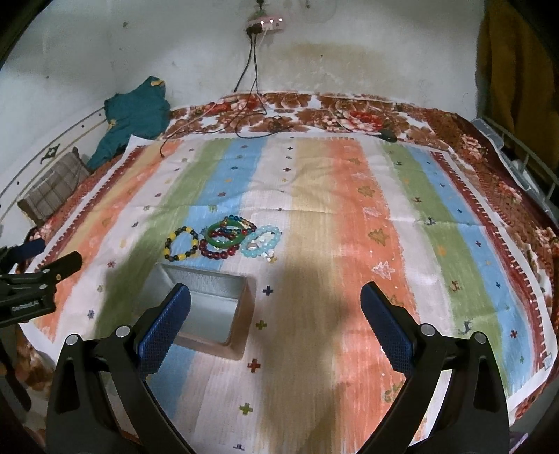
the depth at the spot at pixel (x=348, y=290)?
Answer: Judging by eye, the spot at pixel (x=348, y=290) is 0.304m from the camera.
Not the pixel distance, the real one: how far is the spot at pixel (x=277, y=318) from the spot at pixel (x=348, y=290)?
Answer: In the real scene, the spot at pixel (x=277, y=318) and the spot at pixel (x=348, y=290) are separated by 0.113m, point to point.
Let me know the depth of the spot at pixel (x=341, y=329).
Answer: From where the picture was taken, the spot at pixel (x=341, y=329) is about 0.261m away.
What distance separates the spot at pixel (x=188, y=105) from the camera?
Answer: Along the camera's viewing axis, the spot at pixel (x=188, y=105) is 0.963m out.
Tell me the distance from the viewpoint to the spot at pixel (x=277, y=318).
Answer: The spot at pixel (x=277, y=318) appears at a camera distance of 0.278m.
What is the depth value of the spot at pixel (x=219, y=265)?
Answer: The spot at pixel (x=219, y=265) appears at a camera distance of 0.350m.
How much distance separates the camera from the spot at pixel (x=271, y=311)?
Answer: The depth at the spot at pixel (x=271, y=311) is 0.287m.
